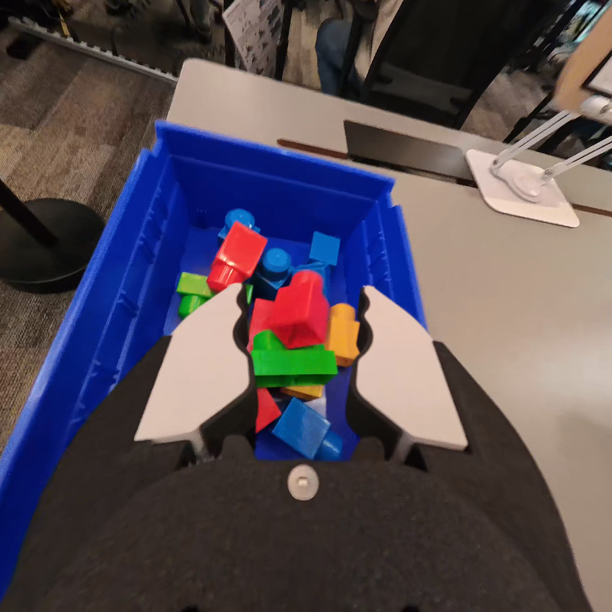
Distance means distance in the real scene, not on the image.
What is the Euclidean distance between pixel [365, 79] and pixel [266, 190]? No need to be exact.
105 cm
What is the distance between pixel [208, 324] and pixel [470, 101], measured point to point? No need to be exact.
146 cm
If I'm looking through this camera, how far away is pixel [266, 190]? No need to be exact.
25 cm
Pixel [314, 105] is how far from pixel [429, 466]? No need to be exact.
56 cm
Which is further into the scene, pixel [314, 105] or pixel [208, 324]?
pixel [314, 105]
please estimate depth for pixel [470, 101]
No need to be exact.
105 cm
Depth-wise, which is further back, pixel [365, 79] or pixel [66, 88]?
pixel [66, 88]
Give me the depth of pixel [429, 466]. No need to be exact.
6 cm
